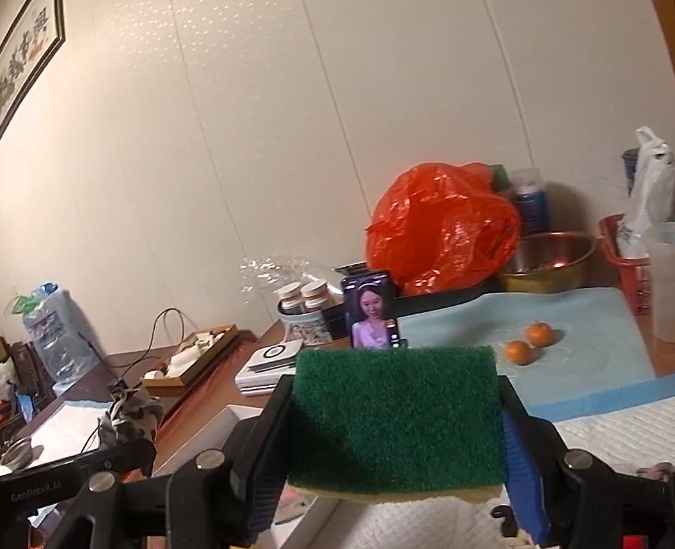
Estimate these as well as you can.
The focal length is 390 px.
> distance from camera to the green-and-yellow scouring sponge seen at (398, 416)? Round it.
It's about 4 inches away.
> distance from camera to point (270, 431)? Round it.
It's about 3 inches away.
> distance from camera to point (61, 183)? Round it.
It's about 52 inches away.
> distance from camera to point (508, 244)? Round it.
It's about 23 inches away.
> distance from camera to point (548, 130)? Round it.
It's about 28 inches away.
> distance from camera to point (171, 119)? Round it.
It's about 40 inches away.
